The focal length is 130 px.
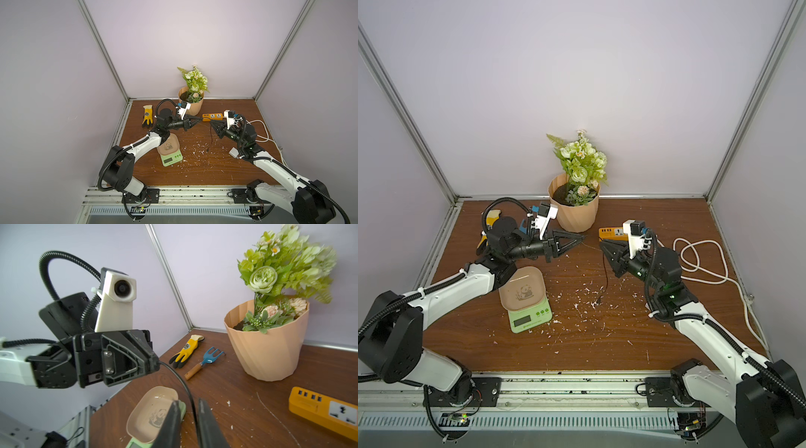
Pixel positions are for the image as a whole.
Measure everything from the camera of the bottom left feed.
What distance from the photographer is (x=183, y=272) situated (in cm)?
71.1

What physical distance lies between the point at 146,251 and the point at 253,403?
0.817 m

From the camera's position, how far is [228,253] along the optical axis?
1.570 feet

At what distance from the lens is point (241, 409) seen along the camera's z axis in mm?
341

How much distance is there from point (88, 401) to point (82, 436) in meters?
0.194

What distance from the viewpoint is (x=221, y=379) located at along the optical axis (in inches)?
17.63

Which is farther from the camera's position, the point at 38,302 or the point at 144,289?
the point at 144,289

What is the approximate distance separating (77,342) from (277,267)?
1.291 ft

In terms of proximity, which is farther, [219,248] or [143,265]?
[143,265]

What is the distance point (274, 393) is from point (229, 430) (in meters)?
0.154

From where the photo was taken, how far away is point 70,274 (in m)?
0.524

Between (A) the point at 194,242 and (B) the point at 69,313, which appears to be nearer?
(B) the point at 69,313

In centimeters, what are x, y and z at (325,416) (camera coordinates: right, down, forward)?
(27.3, 14.5, 24.2)

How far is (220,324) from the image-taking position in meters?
0.722

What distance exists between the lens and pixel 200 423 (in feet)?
0.237

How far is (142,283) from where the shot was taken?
0.704 metres

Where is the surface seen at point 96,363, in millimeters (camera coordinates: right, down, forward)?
(-120, 33, 168)
